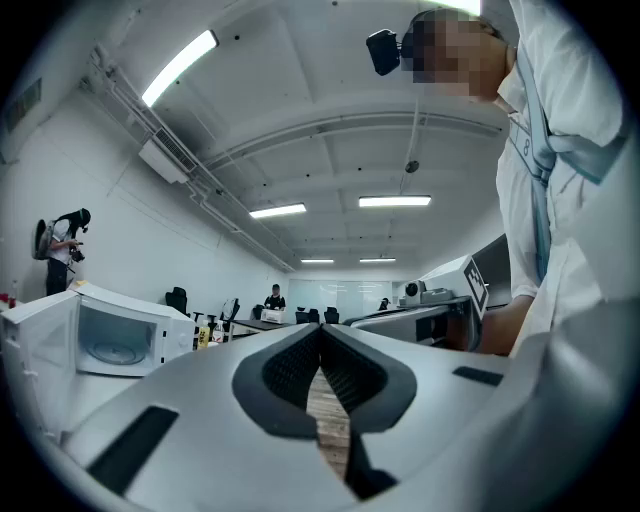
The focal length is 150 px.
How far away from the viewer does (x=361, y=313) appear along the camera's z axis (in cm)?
546.4

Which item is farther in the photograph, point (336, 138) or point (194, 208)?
point (194, 208)

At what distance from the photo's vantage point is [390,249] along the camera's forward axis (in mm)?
5950

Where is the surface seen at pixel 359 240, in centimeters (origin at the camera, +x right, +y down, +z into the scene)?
(146.3, -49.3, 548.7)

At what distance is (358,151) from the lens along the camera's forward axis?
2.310 metres

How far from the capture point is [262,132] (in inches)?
73.57

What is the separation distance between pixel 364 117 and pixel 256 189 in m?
2.754

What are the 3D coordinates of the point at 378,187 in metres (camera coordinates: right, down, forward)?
(1.290, -1.467, 3.063)

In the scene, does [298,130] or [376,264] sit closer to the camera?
[298,130]

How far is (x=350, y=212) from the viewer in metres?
4.001

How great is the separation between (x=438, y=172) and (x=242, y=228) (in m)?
4.884

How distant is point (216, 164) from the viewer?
2409mm

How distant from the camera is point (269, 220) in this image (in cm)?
461.5

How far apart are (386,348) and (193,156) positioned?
293.4 cm

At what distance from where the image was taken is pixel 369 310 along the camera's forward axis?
5.452 m

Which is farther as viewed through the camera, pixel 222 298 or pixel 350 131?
pixel 222 298

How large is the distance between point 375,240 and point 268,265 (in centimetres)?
411.3

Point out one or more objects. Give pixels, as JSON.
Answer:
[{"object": "white shirt", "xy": [576, 240]}, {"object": "pale blue-grey strap", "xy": [544, 151]}]
